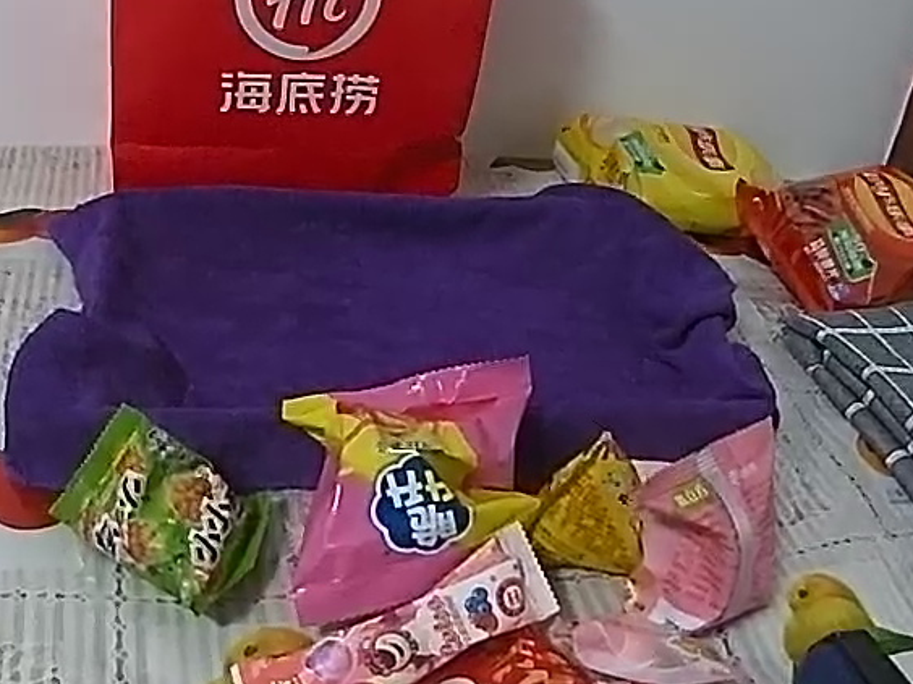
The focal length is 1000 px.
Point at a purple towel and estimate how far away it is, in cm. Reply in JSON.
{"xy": [219, 301], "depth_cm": 53.9}
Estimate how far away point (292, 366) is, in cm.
50.3
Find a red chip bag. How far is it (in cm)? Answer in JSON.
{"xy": [866, 235], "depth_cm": 63.0}
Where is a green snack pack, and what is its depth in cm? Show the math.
Position in the image: (138, 498)
Edge pixels: (86, 458), (254, 570)
Size in the image = √((254 - 86)² + (570 - 458)²) = 202 px
Physical size ≈ 7.9 cm
Depth = focal length × physical size / size in the image = 1000 × 7.9 / 202 = 39.1 cm
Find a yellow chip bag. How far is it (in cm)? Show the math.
Position in the image: (687, 170)
Edge pixels: (571, 120), (735, 193)
Size in the image = √((735 - 571)² + (193 - 120)²) = 180 px
Physical size ≈ 13.2 cm
Depth = focal length × physical size / size in the image = 1000 × 13.2 / 180 = 73.3 cm
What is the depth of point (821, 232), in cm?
62.2
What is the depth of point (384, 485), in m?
0.364
